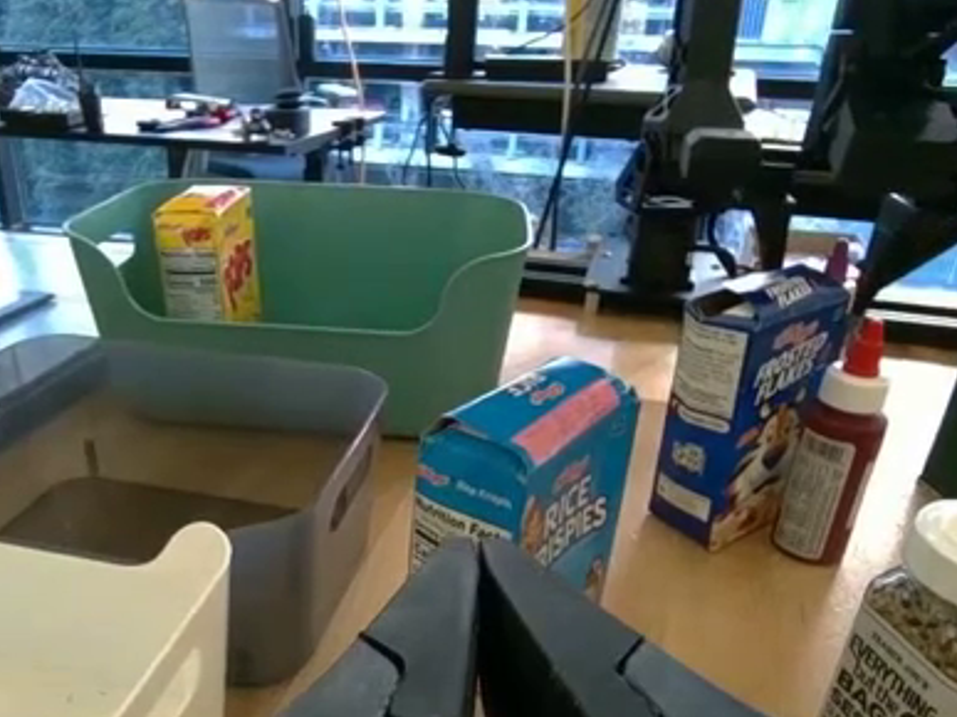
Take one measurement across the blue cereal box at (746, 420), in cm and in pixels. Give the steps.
Real span ≈ 13.3 cm
Endpoints: (723, 545), (774, 273)
Apparent span = √((774 − 723)² + (545 − 273)²) = 277 px
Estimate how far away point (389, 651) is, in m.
0.072
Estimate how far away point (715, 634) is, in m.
0.344
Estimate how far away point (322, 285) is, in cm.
60.6
